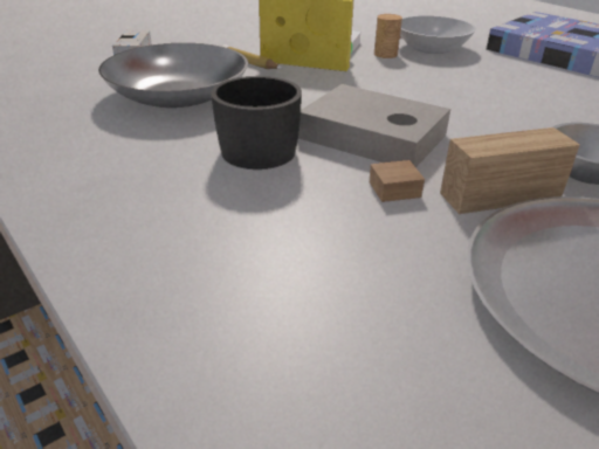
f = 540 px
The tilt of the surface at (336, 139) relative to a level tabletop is 90°.
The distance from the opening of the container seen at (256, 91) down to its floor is 2.5 in.
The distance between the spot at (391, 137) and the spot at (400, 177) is 2.4 in.
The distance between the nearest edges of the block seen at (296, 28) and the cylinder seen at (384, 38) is 2.7 in.
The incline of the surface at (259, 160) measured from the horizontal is 82°.
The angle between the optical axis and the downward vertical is 55°.
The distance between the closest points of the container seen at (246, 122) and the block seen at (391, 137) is 0.4 in.
